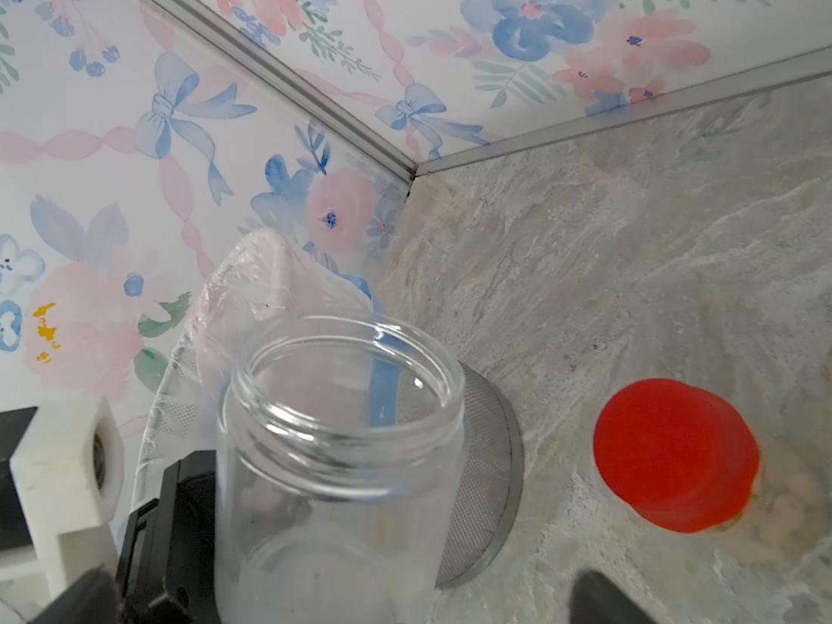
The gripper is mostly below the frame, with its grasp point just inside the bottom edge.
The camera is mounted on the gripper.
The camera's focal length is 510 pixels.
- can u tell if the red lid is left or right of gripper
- right
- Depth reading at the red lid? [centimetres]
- 25.4 centimetres
